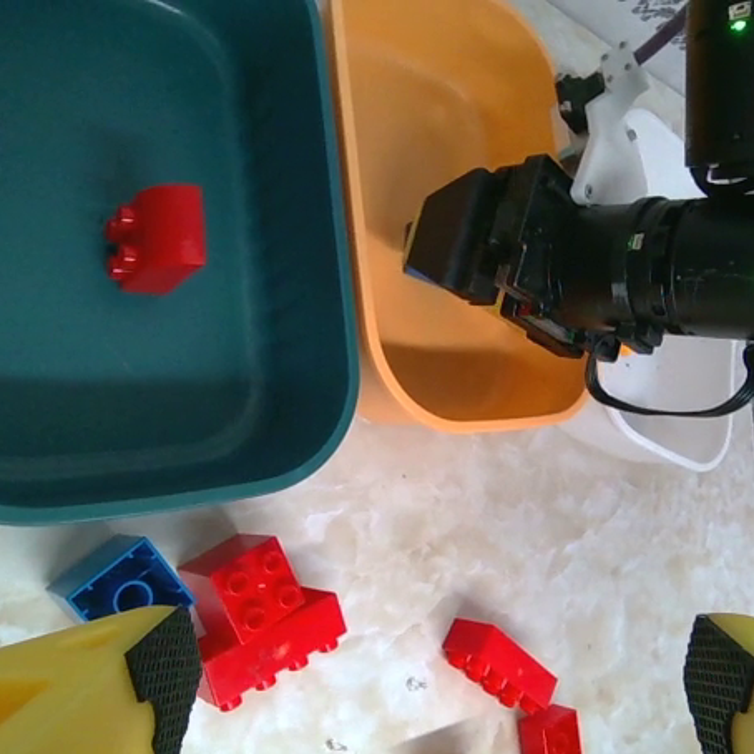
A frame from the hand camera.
<question>Is the right half of the image free of the red lego at (155,233)?</question>
<answer>yes</answer>
<question>On a round trip from its current spot to the blue brick at (125,573) and back, does the gripper's return leg head left in the camera view?</question>
<answer>no</answer>
